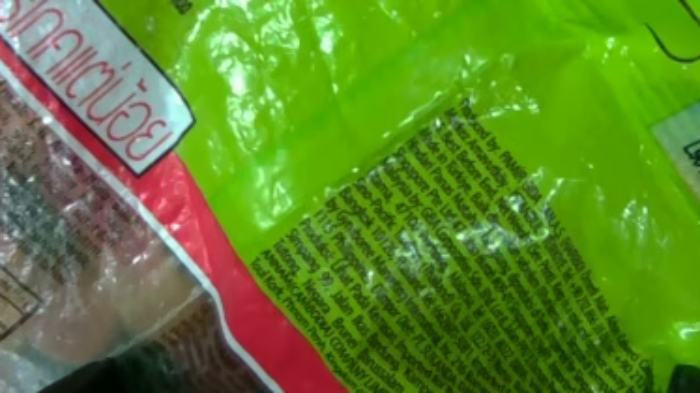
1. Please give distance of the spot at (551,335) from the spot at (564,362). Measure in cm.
Roughly 0.5 centimetres in a straight line.
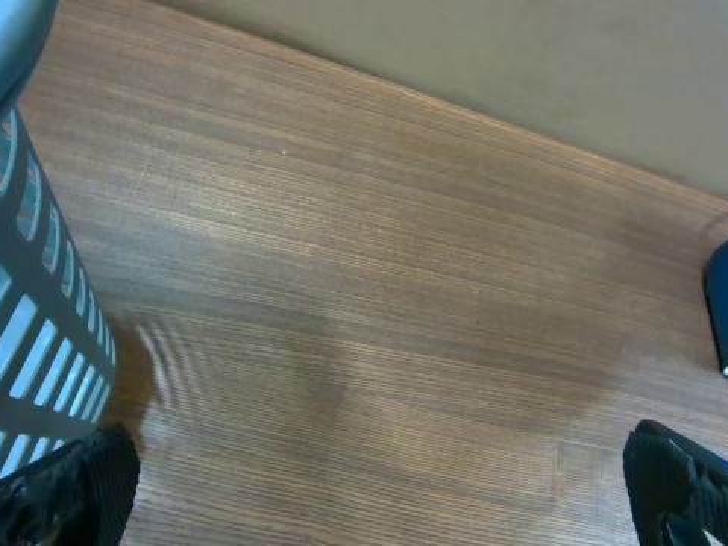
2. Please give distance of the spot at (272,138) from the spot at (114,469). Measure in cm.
Roughly 34.8 centimetres in a straight line.
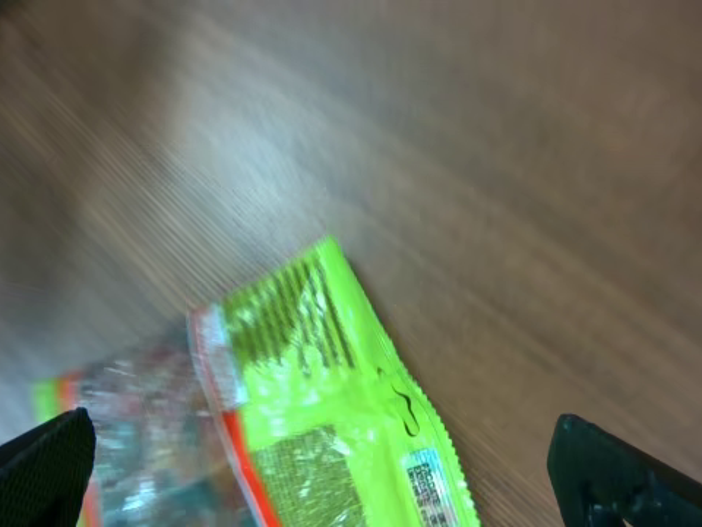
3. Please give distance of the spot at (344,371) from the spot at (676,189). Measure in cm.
Roughly 17.2 centimetres in a straight line.
